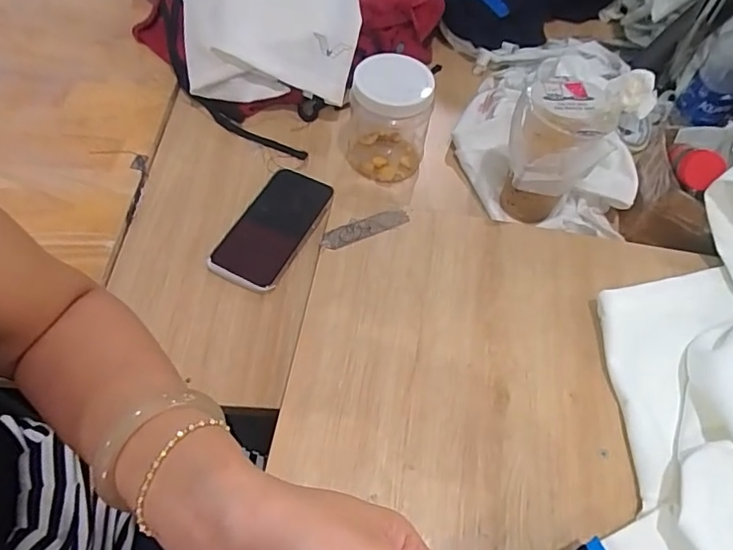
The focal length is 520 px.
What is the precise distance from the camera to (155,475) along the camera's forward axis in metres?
0.252

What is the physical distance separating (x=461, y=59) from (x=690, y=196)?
0.420m

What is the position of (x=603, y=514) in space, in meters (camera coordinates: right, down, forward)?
(0.193, 0.194, 0.417)

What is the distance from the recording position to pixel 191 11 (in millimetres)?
636

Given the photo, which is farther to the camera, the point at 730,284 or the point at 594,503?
the point at 730,284

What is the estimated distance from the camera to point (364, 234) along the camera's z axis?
551 mm

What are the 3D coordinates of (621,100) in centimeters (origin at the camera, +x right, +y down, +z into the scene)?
(24.6, -16.8, 48.6)

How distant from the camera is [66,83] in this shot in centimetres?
68.1

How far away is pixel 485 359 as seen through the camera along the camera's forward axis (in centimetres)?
48.7

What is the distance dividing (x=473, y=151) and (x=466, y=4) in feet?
0.830

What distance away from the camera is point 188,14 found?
2.087 ft

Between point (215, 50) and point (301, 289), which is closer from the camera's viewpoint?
point (301, 289)

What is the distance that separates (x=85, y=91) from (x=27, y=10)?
0.210m

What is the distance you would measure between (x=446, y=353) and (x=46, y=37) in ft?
2.272

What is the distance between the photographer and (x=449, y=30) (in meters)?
0.796

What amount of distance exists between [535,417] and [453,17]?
612 mm

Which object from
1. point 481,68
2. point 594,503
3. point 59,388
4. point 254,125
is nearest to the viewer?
point 59,388

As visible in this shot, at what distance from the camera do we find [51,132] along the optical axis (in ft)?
2.101

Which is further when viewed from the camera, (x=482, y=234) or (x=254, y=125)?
(x=254, y=125)

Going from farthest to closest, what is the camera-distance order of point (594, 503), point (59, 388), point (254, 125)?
point (254, 125), point (594, 503), point (59, 388)

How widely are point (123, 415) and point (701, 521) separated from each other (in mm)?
406

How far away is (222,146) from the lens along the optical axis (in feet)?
2.147

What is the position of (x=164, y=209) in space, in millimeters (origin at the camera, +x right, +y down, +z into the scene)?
(-230, -75, 600)
